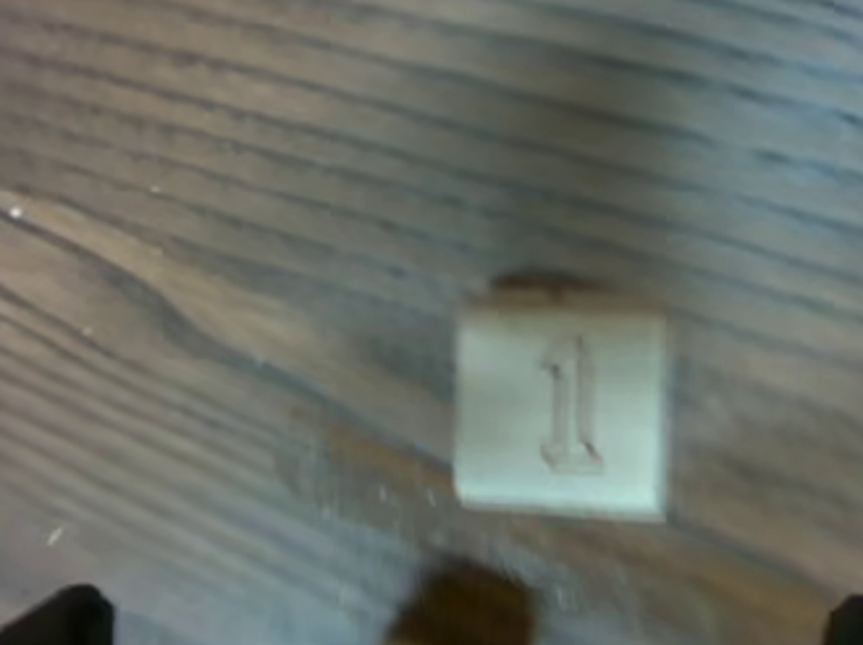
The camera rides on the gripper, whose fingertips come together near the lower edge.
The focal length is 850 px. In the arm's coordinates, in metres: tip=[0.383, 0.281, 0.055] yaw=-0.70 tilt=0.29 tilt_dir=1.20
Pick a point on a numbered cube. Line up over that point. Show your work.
Numbered cube: at (565, 355)
Where the gripper would land: (510, 530)
Error right in the picture ≈ 0.007 m
Error up in the picture ≈ 0.026 m
Picture right, in the arm's axes = (cos(yaw), sin(yaw)) = (cos(-0.70), sin(-0.70)) = (0.765, -0.644)
Picture up, in the arm's axes = (-sin(yaw), cos(yaw)) = (0.644, 0.765)
Move = error right · picture right + error up · picture up = 0.007 · (0.765, -0.644) + 0.026 · (0.644, 0.765) = (0.022, 0.015) m
Goal = tip + move = (0.383, 0.281) + (0.022, 0.015) = (0.405, 0.296) m
Length of the move = √(0.022² + 0.015²) = 0.027 m
Already lined up (within 0.02 m)? 0.027 ≥ 0.02, so no
